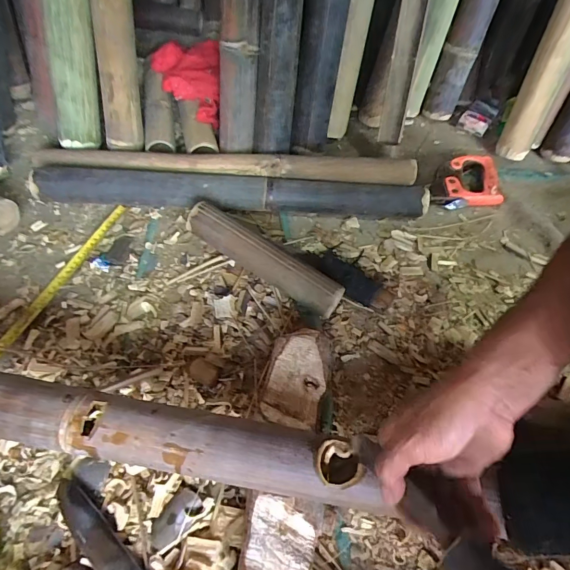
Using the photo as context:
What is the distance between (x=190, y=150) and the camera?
689mm

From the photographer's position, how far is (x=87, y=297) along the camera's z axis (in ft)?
1.87

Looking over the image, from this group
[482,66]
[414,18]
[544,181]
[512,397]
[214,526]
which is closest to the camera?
[512,397]

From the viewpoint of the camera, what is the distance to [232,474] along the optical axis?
37.6 cm

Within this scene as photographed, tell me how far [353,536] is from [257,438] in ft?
0.57

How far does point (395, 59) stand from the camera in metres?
0.66

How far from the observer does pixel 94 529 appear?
0.40m

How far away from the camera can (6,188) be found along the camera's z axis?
2.173 feet

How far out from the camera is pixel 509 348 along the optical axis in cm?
30.3

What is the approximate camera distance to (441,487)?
0.32m

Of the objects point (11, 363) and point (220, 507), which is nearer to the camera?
point (220, 507)

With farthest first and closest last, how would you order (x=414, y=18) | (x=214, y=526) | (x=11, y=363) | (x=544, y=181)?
1. (x=544, y=181)
2. (x=414, y=18)
3. (x=11, y=363)
4. (x=214, y=526)

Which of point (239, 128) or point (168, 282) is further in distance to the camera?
point (239, 128)

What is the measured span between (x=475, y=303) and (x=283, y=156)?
38.8 centimetres

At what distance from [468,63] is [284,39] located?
0.40 m

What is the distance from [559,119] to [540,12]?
0.33m

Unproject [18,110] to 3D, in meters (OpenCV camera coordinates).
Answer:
(-0.528, -0.346, 0.761)

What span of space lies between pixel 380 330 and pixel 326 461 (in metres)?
0.23

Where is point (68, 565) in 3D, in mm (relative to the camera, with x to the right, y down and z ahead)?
(-225, 291, 399)

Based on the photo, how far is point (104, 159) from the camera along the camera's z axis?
2.132ft

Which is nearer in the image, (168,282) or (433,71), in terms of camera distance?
(168,282)

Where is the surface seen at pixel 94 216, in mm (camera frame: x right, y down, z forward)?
(-323, -116, 650)

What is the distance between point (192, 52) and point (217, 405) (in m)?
0.67
